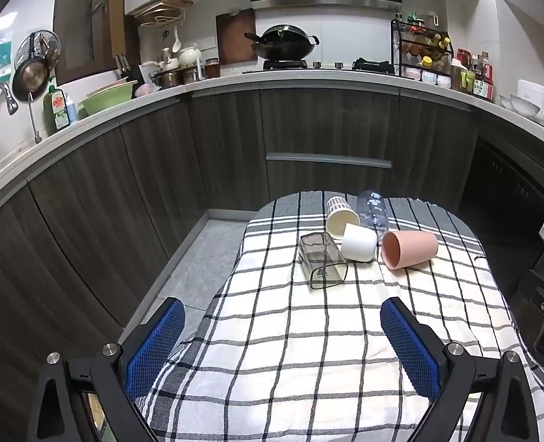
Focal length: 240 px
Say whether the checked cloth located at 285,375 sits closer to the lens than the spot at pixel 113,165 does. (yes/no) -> Yes
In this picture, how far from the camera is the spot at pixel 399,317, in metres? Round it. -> 0.09 metres
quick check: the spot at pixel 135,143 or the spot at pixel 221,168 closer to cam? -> The spot at pixel 135,143
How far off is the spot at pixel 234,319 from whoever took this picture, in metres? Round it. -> 0.36 metres
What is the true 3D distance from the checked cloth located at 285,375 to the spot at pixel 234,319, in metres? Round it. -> 0.12 metres
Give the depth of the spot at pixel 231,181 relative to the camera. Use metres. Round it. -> 1.25 metres
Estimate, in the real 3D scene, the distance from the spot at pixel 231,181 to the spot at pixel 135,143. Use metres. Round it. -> 0.58 metres
